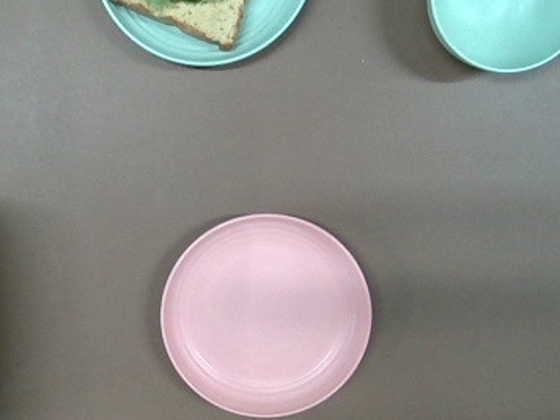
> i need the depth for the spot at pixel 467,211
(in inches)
That's 24.0 in.
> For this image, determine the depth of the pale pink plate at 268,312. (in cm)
Looks like 59.4 cm.
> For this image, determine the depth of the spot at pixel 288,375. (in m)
0.600 m.
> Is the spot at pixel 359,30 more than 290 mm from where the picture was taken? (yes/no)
yes
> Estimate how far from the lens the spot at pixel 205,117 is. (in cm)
Its depth is about 57.3 cm.
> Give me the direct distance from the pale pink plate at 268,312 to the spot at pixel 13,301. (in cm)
25.0 cm or so.
